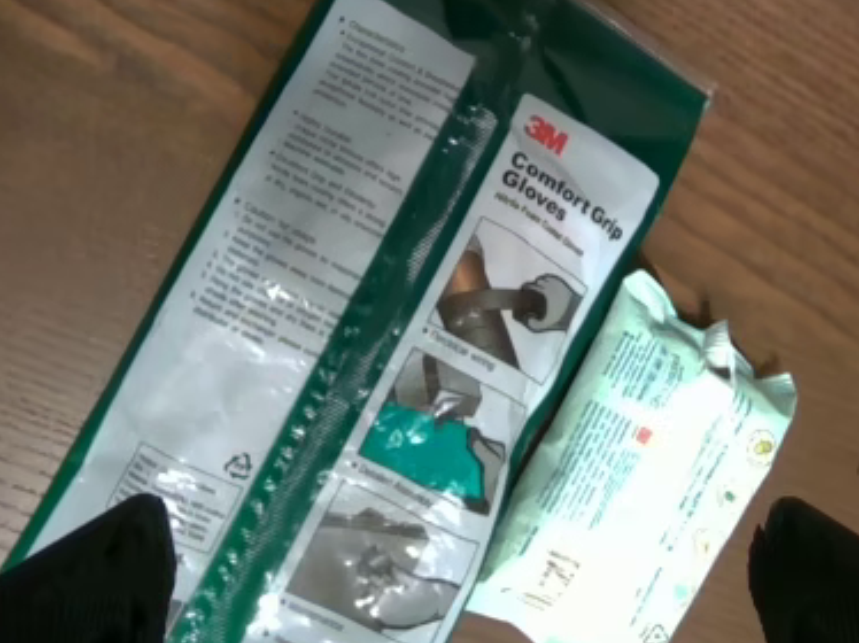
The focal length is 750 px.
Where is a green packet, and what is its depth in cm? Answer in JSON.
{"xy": [327, 403], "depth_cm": 23.7}
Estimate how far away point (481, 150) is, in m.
0.247
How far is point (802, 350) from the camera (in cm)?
29.8
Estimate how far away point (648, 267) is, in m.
0.280
